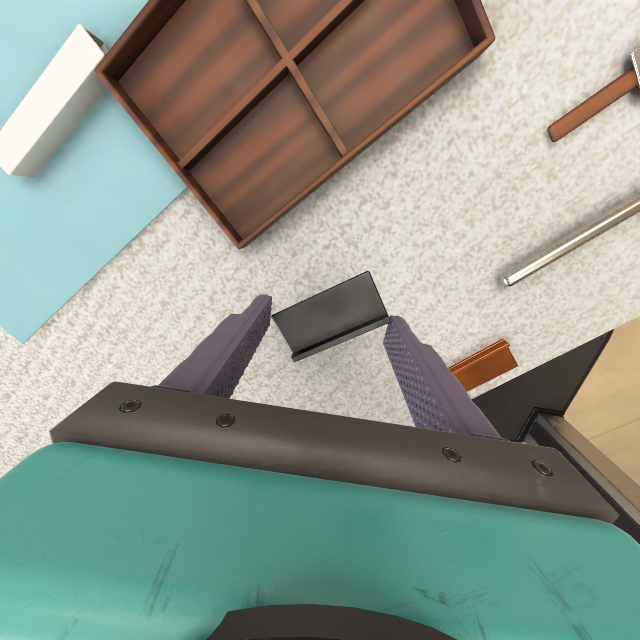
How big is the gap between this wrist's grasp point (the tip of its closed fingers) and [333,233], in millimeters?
95

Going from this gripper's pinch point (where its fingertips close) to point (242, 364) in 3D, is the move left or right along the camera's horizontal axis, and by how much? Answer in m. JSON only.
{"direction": "left", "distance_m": 0.047}

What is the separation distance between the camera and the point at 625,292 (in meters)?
0.27

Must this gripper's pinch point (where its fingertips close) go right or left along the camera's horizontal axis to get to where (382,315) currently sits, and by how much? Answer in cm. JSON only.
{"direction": "right", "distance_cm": 3.9}

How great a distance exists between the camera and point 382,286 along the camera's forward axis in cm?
27.4

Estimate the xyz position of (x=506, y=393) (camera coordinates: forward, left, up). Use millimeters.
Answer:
(883, -601, -237)

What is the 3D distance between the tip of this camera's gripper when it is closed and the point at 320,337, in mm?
15

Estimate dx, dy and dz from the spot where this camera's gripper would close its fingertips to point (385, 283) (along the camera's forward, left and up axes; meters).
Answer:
(0.064, -0.058, 0.036)

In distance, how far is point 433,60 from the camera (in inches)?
8.05

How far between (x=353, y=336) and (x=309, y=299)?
0.04 metres

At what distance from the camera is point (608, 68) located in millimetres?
206

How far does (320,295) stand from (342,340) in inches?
1.45

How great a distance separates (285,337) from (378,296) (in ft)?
0.25

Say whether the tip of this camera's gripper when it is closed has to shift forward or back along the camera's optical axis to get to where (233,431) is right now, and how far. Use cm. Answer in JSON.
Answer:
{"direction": "back", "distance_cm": 14.2}

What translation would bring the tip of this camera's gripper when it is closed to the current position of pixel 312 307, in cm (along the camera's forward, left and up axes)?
(-0.6, 1.2, 0.9)

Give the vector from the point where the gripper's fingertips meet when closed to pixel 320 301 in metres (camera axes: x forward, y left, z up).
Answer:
(-0.008, 0.006, 0.014)

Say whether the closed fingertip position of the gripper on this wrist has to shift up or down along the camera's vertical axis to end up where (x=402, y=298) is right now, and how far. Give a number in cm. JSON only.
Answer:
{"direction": "up", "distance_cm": 2.2}

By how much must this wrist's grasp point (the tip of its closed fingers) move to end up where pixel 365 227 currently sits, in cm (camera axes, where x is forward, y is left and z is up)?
(4.6, -3.5, 8.6)

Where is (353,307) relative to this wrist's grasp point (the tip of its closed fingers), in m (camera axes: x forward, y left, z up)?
(-0.008, -0.018, 0.009)

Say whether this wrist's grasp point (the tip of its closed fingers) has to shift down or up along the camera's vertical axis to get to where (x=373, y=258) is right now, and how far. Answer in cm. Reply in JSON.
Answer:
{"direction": "up", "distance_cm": 5.9}
